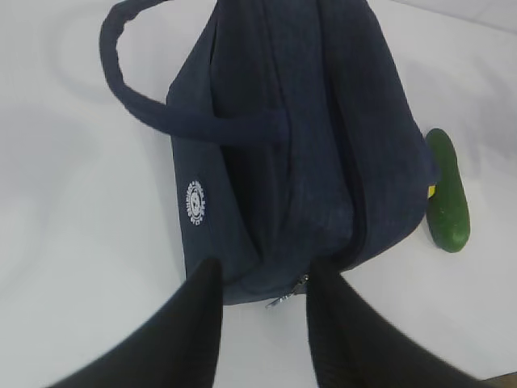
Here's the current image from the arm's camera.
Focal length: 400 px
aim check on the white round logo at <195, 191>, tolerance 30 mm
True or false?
False.

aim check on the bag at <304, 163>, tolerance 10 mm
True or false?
False.

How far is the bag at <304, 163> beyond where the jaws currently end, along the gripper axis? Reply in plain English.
It's 98 mm.

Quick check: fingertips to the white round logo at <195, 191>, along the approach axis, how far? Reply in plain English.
About 186 mm.

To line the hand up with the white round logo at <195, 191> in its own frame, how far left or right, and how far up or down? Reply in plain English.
Move the gripper 53 mm left and 43 mm down.

